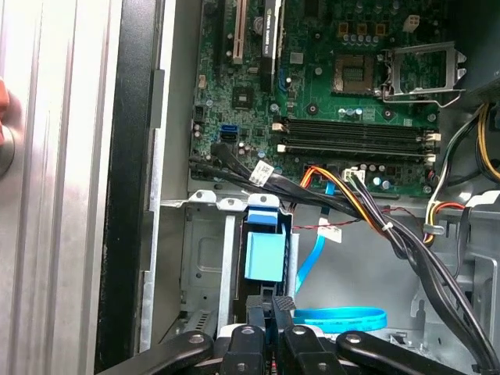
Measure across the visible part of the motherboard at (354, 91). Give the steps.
Actual span ≈ 24.4 cm
Edges: (197, 77), (450, 101)
Span in pixels = √((450 - 197)² + (101 - 77)²) = 254 px
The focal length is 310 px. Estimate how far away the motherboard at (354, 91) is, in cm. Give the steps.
Distance from the camera = focal length · actual span / span in pixels = 310 · 24.4 / 254 = 29.8 cm
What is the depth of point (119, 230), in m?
0.160
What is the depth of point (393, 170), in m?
0.300
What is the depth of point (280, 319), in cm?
13.1
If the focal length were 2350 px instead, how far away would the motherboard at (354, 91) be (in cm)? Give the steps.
Distance from the camera = focal length · actual span / span in pixels = 2350 · 24.4 / 254 = 225.7 cm
